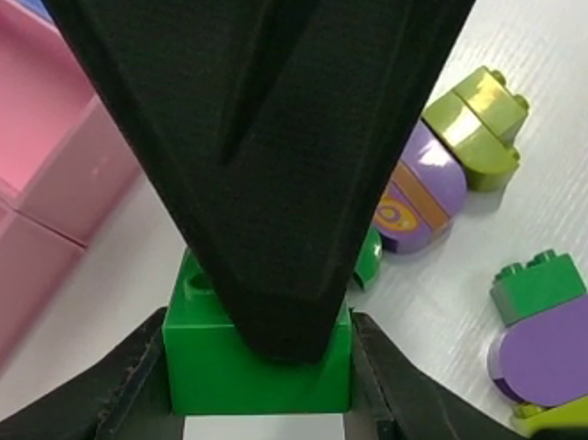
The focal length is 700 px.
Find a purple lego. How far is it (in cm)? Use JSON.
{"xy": [587, 343], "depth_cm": 29.0}
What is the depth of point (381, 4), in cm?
9.3
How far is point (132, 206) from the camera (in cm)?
35.6
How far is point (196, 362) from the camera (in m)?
0.118
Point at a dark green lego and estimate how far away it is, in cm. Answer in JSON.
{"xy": [544, 282], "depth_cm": 29.7}
